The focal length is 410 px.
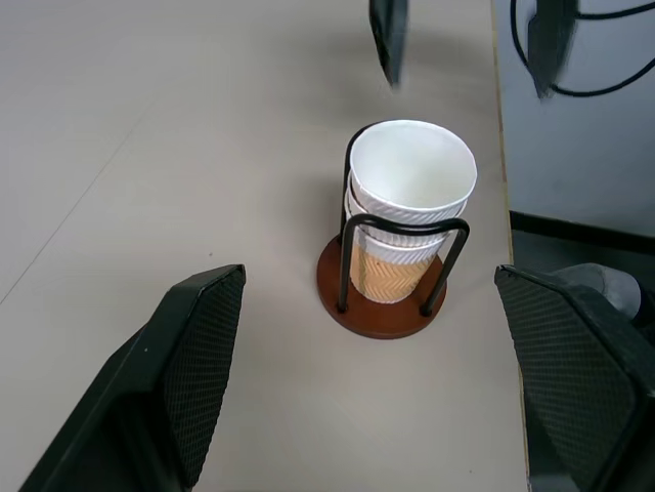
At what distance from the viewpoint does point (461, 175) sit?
0.778ft

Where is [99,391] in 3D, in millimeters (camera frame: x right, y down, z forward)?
(-34, 21, 59)

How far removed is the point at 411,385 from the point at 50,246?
332mm

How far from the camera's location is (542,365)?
0.269ft

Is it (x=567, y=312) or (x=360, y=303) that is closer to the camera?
(x=567, y=312)

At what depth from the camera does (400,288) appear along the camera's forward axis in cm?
28.8

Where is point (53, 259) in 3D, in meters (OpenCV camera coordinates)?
(-0.241, 0.010, 0.350)

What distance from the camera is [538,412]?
84 millimetres

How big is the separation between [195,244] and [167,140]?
14.2 centimetres

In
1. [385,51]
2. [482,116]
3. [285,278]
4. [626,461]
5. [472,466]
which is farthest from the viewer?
[482,116]

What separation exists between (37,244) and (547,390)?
0.415 metres

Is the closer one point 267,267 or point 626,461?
point 626,461

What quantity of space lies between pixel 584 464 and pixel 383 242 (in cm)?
18.0

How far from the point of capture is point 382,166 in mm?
251

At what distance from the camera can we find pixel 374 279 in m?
0.283

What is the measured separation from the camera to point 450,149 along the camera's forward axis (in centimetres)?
24.5

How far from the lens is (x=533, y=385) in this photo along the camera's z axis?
3.39 inches

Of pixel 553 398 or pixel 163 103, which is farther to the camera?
pixel 163 103

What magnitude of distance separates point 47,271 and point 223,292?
1.106ft

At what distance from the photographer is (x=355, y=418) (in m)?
0.281

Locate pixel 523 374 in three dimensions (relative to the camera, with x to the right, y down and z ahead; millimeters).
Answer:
(45, 29, 92)

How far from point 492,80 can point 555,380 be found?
487mm

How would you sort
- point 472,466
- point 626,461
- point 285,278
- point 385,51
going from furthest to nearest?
point 285,278 > point 472,466 > point 385,51 > point 626,461
